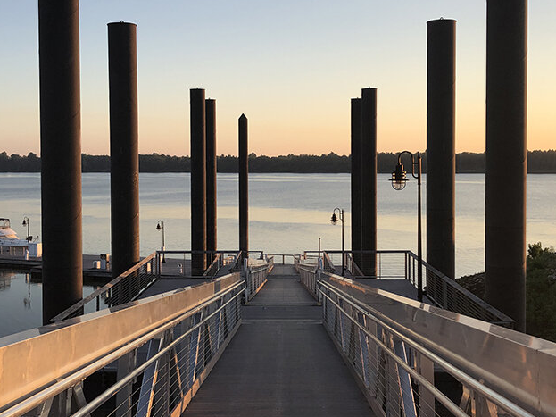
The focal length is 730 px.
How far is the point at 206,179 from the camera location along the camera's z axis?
36626 mm

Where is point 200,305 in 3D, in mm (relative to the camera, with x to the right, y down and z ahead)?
(-811, 1014, 7639)

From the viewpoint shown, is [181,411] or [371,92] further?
[371,92]

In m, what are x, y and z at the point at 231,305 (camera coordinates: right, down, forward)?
(-0.88, 1.84, 13.83)

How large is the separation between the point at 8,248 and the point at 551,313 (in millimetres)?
42874

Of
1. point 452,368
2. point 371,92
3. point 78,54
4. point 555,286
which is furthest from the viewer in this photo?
point 371,92

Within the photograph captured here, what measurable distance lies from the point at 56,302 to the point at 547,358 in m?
13.0

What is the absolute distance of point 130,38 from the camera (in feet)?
66.6

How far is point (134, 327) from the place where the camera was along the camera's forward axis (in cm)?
507

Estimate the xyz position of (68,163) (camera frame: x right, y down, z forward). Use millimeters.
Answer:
(-4076, -867, 14156)

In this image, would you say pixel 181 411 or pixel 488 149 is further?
pixel 488 149

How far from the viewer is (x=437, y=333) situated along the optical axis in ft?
14.3

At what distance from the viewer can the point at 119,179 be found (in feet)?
68.6

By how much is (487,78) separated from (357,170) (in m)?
22.7

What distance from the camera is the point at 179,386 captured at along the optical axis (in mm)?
6741

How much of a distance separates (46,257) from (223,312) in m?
4.71

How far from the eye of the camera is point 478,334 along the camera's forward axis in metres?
3.53

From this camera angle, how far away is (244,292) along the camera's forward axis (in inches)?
789

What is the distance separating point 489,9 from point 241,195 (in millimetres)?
31676

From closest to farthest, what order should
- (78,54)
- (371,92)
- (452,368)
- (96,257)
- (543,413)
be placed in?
(543,413)
(452,368)
(78,54)
(371,92)
(96,257)

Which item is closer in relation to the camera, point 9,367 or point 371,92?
point 9,367

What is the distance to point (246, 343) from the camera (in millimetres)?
11834

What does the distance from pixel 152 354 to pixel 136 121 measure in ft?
52.7
